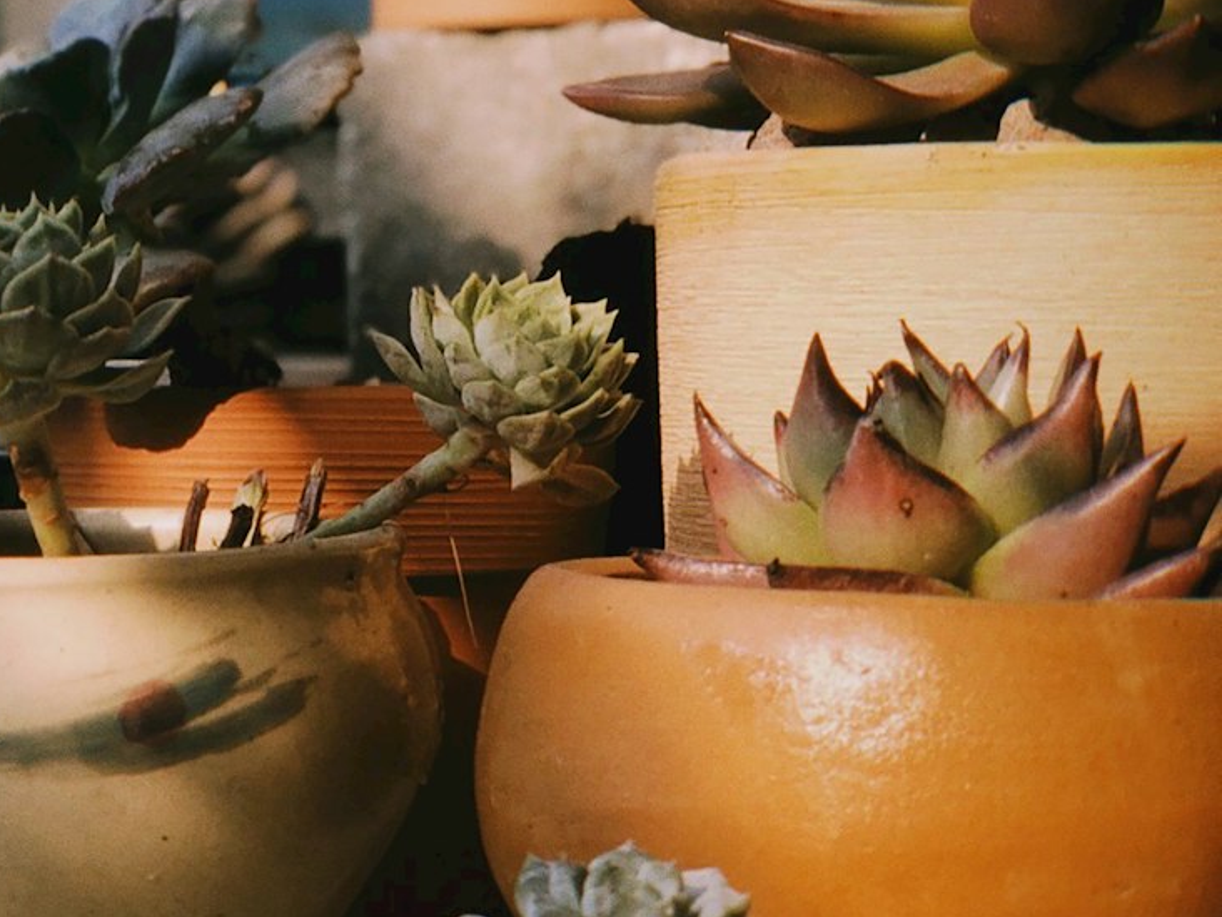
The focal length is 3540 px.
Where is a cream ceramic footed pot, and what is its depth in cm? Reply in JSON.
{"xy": [69, 779], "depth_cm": 63.3}
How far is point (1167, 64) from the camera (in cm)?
65.1
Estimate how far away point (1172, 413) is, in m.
0.648
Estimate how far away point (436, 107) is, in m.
0.920
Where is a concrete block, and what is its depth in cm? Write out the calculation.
Location: (489, 152)
Endpoints: (344, 233), (715, 47)
Size in pixels = √((715 − 344)² + (233 − 47)²) = 415 px
Real size ≈ 10.7 cm
Distance = focal length × real size ÷ size in pixels = 3540 × 10.7 ÷ 415 = 91.3 cm
